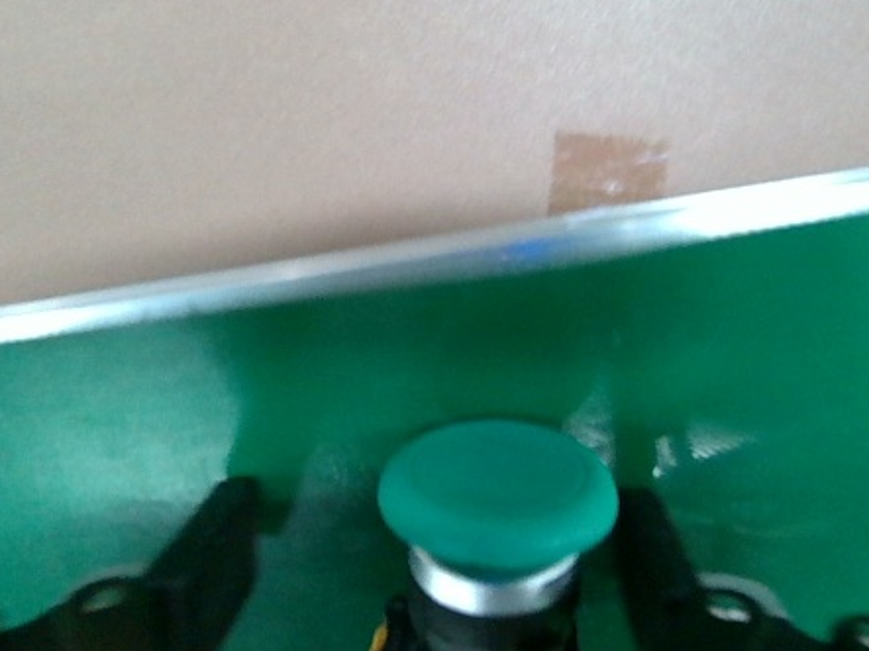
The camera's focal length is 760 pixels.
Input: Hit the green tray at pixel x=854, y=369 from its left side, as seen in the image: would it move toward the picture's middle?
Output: no
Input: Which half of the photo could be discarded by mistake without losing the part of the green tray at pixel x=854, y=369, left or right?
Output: left
